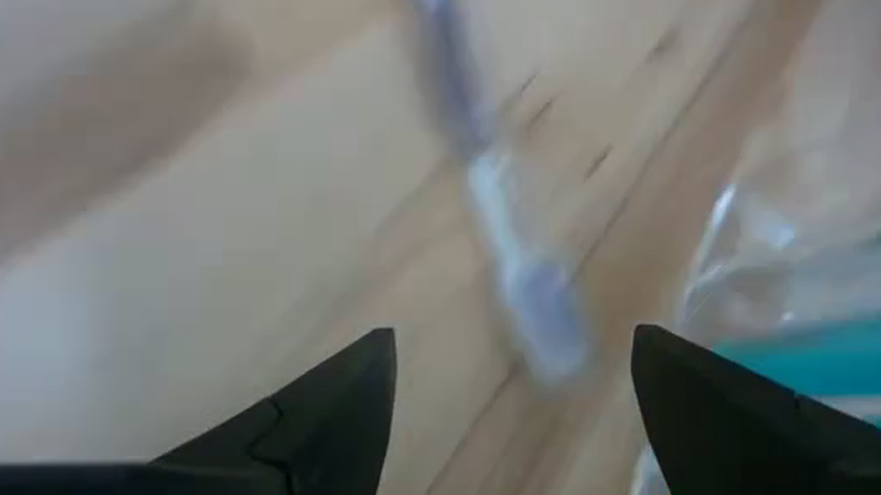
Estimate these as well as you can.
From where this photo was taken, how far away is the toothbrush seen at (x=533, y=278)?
7 in
